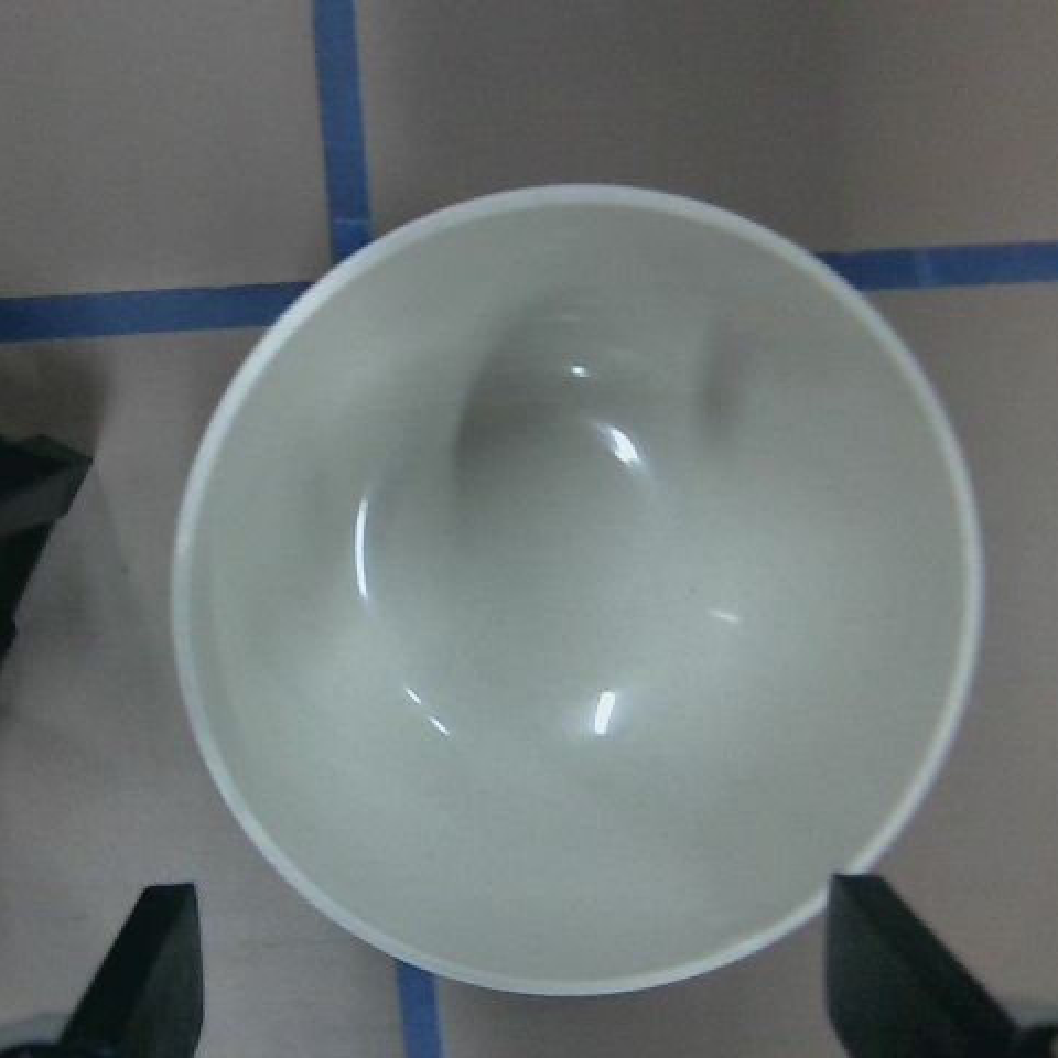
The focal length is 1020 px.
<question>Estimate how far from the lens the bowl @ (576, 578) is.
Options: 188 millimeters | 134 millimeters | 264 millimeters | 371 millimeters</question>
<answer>264 millimeters</answer>
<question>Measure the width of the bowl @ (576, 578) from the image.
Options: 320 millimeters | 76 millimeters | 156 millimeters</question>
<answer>156 millimeters</answer>
